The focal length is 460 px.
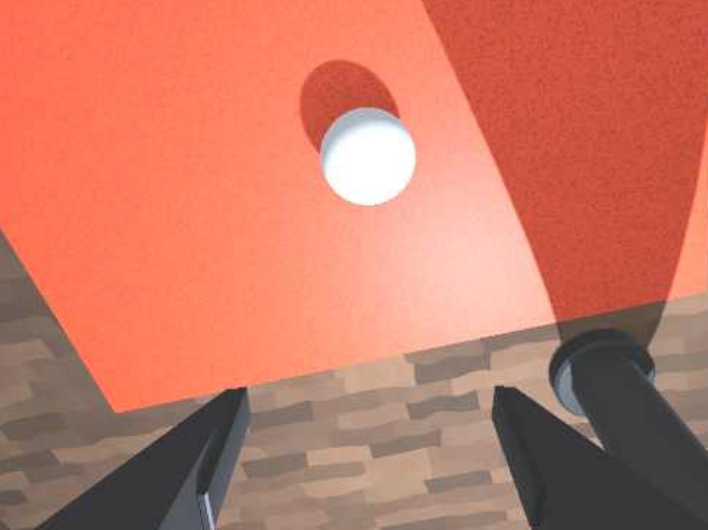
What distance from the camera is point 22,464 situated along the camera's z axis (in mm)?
515

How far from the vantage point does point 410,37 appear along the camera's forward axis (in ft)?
1.04

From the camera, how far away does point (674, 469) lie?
0.28 metres

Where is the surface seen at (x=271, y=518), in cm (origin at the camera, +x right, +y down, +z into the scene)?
(-9.4, 29.1, 53.2)

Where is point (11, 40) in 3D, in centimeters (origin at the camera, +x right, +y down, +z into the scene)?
(-24.4, -16.1, 33.7)

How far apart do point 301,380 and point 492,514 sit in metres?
0.28

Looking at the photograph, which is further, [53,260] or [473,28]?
[53,260]

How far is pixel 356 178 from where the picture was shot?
0.30 metres

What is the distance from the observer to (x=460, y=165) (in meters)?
0.35

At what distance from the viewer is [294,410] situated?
0.46 metres

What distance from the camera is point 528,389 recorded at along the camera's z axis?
0.44 m

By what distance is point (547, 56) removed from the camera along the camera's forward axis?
31.8cm

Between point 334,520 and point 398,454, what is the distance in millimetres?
125

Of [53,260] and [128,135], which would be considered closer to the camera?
[128,135]

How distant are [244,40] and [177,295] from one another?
22.3 centimetres

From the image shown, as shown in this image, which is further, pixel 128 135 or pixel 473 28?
pixel 128 135

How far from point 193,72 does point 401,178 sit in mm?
174
